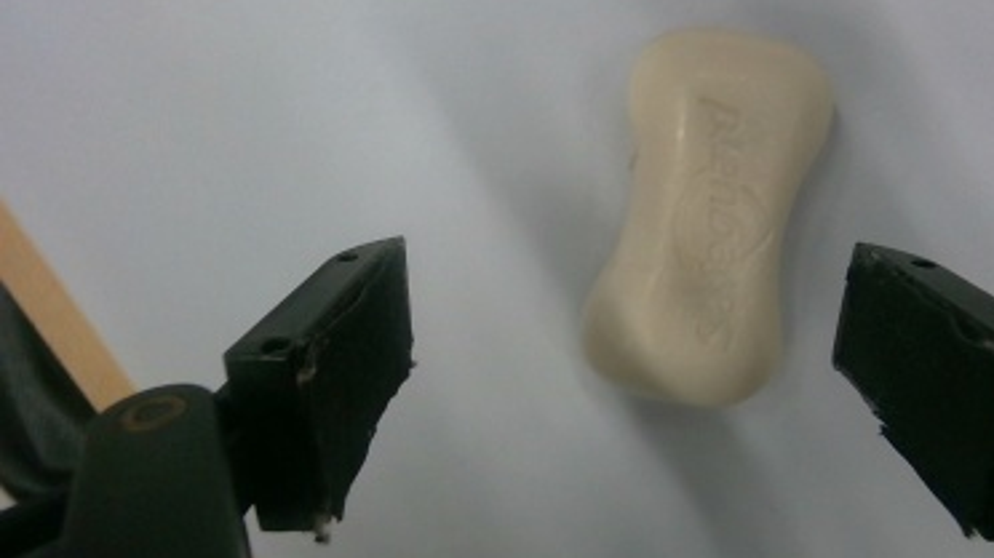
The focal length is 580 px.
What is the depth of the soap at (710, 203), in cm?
14.2
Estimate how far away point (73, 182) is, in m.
0.17
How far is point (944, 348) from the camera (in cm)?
7.5
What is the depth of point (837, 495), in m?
0.18
